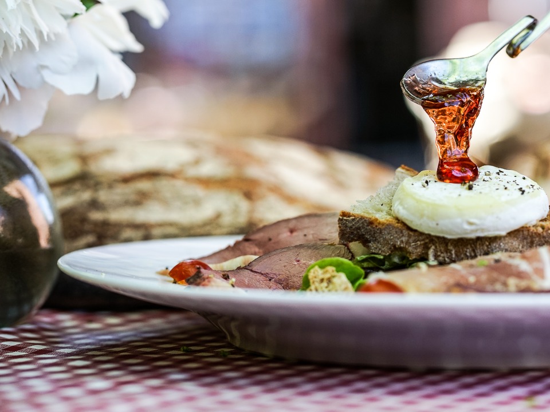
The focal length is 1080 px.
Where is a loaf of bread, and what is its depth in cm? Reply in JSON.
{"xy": [187, 189], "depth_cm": 66.1}
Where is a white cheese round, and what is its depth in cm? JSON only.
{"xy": [470, 203], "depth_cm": 44.2}
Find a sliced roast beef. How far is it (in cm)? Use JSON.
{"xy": [271, 268], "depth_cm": 48.9}
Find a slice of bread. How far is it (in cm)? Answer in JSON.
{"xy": [444, 249], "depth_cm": 45.2}
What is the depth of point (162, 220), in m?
0.643
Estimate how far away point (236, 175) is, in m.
0.690
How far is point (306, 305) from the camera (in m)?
0.378
